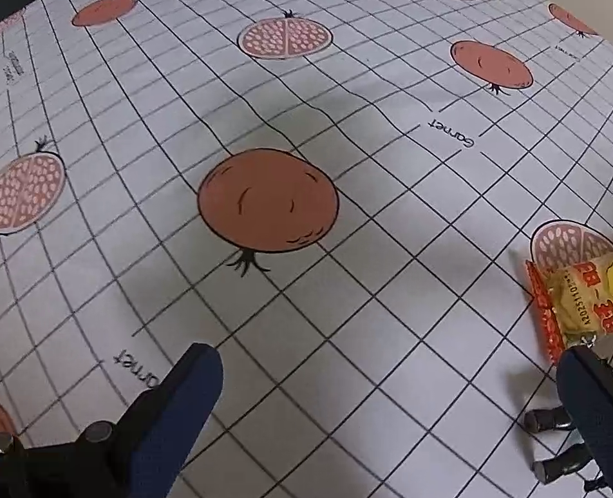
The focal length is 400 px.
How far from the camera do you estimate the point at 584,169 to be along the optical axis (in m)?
0.218

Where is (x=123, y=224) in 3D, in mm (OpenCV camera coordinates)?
(-95, -12, 189)

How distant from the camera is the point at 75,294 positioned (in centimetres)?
17.2

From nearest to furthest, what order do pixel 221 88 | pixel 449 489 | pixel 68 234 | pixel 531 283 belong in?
pixel 449 489 < pixel 531 283 < pixel 68 234 < pixel 221 88

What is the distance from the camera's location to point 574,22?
0.325 metres

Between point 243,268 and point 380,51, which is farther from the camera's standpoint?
point 380,51

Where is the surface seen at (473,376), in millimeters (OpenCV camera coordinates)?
(72, 58, 157)

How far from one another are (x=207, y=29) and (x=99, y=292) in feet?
0.698

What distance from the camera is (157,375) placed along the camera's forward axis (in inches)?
6.16

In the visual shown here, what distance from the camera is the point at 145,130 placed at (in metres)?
0.219

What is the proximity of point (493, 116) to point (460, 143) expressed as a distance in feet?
0.135

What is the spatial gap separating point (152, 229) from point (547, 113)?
0.275 meters

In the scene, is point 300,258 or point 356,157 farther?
point 356,157

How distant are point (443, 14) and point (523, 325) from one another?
0.286 meters

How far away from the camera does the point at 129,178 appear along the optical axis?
0.665 ft

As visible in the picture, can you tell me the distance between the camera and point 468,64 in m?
0.262

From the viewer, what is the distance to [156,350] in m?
0.162

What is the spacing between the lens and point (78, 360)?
0.157m

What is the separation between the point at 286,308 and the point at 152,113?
15.1cm

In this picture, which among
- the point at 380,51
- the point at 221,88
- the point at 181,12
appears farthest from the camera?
the point at 181,12

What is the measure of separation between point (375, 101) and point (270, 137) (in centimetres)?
7.1

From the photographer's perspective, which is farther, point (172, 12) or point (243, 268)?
point (172, 12)

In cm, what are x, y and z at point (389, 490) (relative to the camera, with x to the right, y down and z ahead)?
(2.8, 9.8, 13.6)
